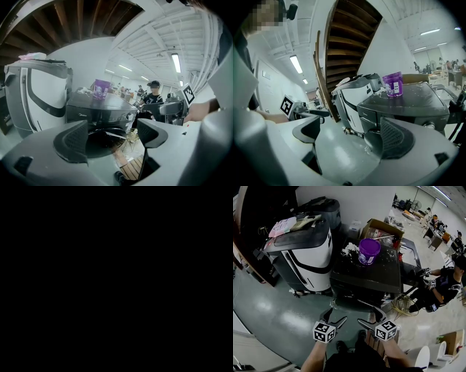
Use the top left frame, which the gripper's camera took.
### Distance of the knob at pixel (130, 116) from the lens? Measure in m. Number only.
0.473

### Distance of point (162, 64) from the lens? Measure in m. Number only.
2.246

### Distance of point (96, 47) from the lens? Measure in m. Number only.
1.302

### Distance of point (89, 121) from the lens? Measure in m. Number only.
0.325

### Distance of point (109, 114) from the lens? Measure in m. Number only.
0.379

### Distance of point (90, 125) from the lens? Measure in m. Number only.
0.335

